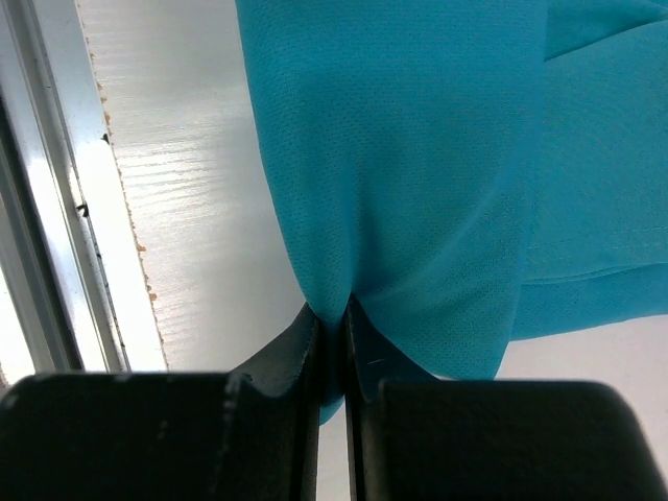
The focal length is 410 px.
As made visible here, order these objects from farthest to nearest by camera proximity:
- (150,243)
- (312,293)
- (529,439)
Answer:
(150,243), (312,293), (529,439)

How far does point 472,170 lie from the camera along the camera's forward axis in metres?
0.151

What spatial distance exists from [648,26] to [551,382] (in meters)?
0.196

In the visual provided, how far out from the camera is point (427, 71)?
13.6 cm

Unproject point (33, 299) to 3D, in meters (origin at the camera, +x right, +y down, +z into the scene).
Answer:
(-0.112, 0.017, 0.148)

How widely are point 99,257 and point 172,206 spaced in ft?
0.117

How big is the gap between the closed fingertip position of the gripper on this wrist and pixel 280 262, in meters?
0.028

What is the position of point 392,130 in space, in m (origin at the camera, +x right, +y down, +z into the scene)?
(0.018, -0.041, 0.136)

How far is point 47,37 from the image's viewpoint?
0.451 feet

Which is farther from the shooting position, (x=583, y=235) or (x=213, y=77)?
(x=583, y=235)

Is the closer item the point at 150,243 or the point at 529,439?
the point at 529,439

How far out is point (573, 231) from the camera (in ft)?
0.557

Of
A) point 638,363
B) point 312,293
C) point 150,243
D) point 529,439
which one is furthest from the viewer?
point 638,363

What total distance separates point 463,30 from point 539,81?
39mm

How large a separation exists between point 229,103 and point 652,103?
0.171m

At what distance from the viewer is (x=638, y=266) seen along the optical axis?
180mm

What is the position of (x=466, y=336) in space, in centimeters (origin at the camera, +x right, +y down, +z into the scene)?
(4.9, 3.2, 15.8)

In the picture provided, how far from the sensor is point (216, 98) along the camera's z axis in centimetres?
14.5

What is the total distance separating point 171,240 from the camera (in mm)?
151

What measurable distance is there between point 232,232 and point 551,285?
13.6 cm

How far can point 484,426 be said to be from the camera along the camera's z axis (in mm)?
32

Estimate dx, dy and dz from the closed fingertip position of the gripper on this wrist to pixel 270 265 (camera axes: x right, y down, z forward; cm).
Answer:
(-2.5, -1.2, 1.1)

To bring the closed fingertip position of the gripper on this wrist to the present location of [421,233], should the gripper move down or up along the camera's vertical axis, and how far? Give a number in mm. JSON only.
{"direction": "up", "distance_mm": 24}

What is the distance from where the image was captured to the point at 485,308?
6.29 inches

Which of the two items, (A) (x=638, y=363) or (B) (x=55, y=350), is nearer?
(B) (x=55, y=350)

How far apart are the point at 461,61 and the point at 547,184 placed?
63 millimetres

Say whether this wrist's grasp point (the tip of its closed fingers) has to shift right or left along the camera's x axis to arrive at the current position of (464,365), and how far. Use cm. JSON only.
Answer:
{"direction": "right", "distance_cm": 5.1}
